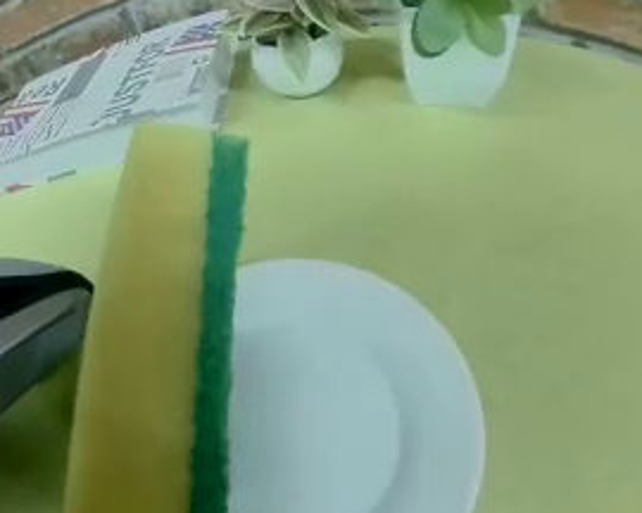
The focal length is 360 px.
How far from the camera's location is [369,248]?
0.195m

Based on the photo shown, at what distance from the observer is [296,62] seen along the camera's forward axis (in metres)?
0.233

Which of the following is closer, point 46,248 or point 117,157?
point 46,248

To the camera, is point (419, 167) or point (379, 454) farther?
point (419, 167)

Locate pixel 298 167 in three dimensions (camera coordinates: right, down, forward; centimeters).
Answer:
(-1.2, -5.4, 23.3)

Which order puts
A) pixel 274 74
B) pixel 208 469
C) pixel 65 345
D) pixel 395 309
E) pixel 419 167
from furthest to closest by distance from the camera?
pixel 274 74
pixel 419 167
pixel 395 309
pixel 65 345
pixel 208 469

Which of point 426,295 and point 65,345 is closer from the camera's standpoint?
point 65,345

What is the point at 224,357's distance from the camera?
0.083 m

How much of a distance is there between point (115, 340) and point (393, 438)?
0.112m

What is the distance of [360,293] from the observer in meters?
0.165

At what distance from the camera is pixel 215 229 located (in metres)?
0.102

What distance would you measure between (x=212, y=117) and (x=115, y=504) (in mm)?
257

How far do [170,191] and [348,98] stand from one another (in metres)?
0.202

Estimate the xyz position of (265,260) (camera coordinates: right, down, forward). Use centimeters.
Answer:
(-2.8, 0.1, 19.3)

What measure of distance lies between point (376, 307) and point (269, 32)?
18.4cm

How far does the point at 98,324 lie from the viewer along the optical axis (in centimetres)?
7.5

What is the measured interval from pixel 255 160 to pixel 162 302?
17.4 cm

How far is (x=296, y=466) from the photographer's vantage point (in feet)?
0.426

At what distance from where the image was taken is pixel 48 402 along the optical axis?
0.470ft

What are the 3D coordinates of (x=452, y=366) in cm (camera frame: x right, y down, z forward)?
(5.3, 4.0, 14.6)

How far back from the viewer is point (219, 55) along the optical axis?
28.6 cm

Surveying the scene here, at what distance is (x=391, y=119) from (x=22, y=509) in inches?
12.62

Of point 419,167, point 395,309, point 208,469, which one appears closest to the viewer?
point 208,469
